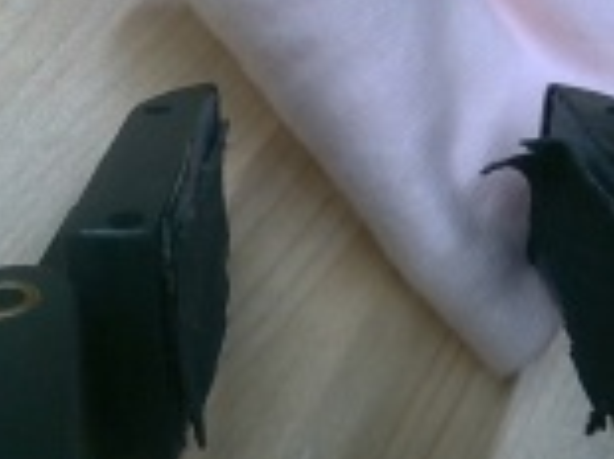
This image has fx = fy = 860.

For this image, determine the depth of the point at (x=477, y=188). 98 millimeters
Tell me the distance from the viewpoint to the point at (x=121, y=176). 80 millimeters
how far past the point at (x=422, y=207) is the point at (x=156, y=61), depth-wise 25 millimeters
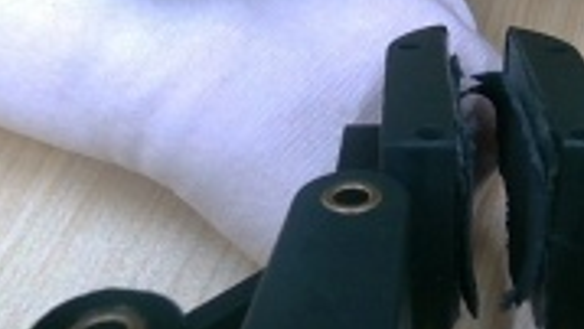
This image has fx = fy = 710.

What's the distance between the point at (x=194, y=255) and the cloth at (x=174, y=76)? 31 millimeters
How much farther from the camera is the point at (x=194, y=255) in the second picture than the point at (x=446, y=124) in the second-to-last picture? 25 millimeters
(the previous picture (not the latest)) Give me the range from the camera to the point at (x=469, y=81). 101 millimeters
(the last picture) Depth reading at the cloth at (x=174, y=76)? 108 millimeters
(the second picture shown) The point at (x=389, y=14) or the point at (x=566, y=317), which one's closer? the point at (x=566, y=317)
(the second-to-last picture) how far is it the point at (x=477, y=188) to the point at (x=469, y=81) 13 millimeters
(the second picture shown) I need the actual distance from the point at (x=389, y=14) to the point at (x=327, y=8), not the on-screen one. 9 millimeters
